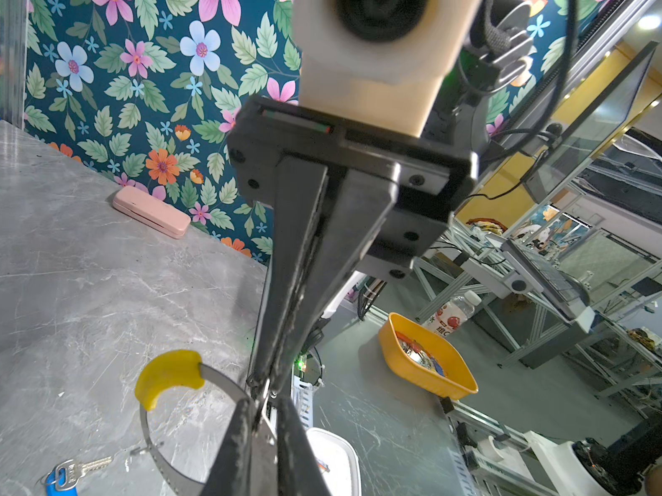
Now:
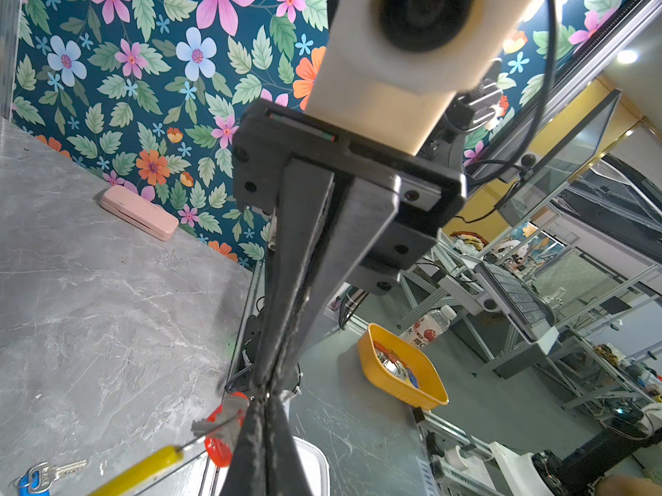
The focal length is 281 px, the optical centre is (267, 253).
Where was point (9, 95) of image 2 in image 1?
[20, 105]
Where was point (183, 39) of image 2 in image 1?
[187, 33]
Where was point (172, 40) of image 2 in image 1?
[176, 36]
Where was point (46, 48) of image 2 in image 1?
[54, 55]
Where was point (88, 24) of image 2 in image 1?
[93, 27]
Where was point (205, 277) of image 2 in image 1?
[220, 273]
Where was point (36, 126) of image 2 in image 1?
[47, 133]
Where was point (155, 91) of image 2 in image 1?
[161, 89]
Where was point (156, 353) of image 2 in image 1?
[175, 349]
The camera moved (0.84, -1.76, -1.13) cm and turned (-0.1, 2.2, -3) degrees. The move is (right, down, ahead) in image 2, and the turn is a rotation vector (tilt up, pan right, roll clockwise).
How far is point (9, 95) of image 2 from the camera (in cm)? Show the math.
Match in image 1: (20, 105)
Lens distortion: small, but non-square pixels can throw off triangulation
Depth by eye: about 67.0 cm
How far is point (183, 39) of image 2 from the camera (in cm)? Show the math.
Match in image 1: (187, 33)
Lens distortion: small, but non-square pixels can throw off triangulation
Depth by eye: about 58.6 cm
